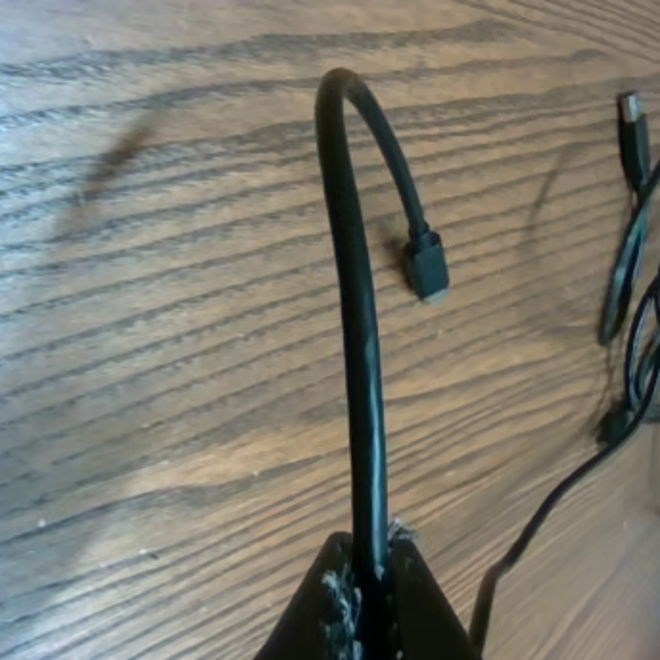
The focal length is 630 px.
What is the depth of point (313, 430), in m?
0.185
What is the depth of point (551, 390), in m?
0.288
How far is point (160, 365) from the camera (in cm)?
14.7
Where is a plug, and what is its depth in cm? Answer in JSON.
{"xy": [423, 250], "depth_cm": 19.8}
